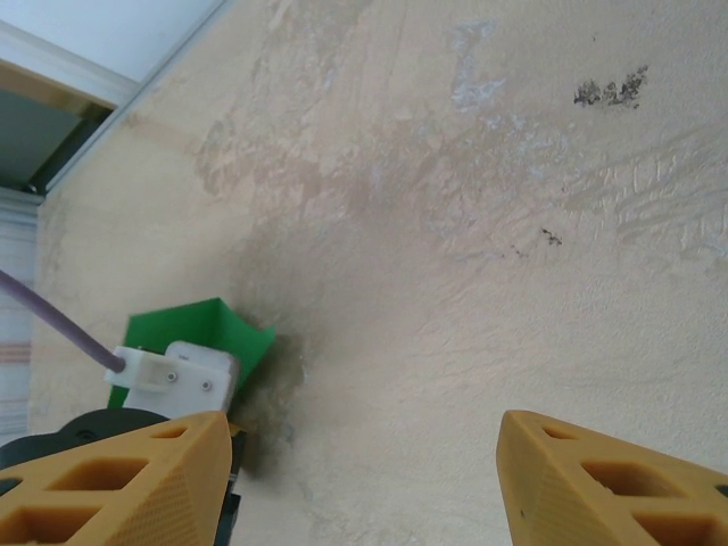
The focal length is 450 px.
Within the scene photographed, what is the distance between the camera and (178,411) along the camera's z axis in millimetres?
247

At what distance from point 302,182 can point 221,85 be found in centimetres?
16.8

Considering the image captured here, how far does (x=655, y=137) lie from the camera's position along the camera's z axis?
0.198 m

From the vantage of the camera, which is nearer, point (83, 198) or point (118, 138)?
point (118, 138)

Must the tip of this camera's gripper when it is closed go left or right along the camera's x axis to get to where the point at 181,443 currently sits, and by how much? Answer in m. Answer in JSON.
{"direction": "left", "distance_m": 0.032}

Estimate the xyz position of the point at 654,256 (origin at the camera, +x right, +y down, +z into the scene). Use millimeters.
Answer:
(127, -6, 193)

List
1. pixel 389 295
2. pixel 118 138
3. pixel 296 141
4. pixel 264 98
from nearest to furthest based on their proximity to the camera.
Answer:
pixel 389 295 → pixel 296 141 → pixel 264 98 → pixel 118 138

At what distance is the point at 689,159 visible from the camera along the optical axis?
0.622ft

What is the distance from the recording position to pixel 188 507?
2.93 inches

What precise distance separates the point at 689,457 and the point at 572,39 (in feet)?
0.658

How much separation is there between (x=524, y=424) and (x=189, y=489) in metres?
0.060

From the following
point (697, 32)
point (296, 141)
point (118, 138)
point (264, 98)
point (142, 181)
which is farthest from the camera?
point (118, 138)

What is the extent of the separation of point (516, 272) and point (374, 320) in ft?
0.305

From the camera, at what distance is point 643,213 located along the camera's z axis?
0.198 meters

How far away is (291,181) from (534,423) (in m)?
0.293

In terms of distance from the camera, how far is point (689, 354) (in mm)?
181

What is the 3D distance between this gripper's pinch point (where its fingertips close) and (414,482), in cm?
18.0

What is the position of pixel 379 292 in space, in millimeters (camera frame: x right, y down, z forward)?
(11, 14, 282)

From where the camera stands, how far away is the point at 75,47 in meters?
0.535

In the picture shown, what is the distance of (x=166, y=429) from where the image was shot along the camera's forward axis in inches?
3.22

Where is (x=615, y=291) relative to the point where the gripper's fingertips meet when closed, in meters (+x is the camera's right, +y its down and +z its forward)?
(0.114, -0.024, 0.107)

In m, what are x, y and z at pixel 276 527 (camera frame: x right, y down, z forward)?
(-0.059, 0.179, 0.310)

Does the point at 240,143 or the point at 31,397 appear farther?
the point at 31,397

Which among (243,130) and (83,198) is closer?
(243,130)

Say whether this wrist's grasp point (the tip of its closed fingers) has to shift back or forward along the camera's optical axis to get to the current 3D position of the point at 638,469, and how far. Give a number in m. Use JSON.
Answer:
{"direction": "back", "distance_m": 0.024}

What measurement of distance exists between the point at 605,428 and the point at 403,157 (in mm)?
185

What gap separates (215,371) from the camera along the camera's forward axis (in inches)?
10.07
